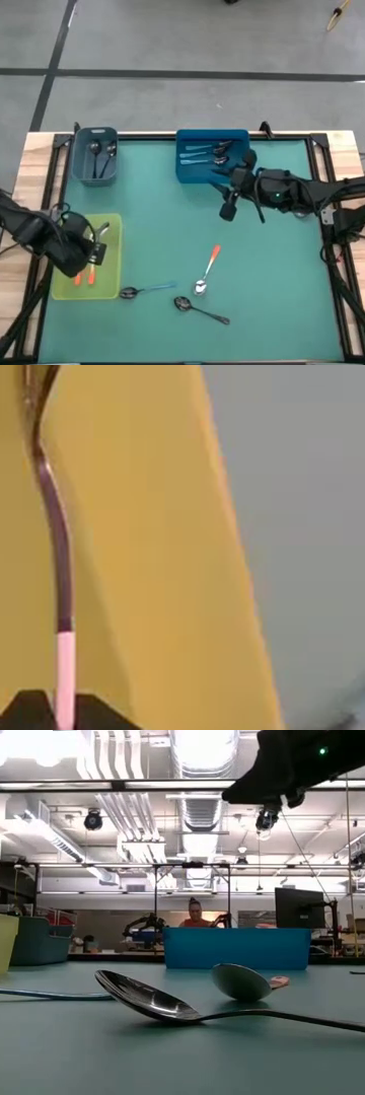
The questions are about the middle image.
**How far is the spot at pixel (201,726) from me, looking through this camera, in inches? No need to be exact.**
Close to 10 inches.

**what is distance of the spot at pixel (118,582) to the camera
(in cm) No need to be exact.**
24 centimeters, roughly.

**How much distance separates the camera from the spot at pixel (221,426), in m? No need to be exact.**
Roughly 0.25 meters.

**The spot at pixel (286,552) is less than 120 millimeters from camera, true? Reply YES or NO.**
NO.

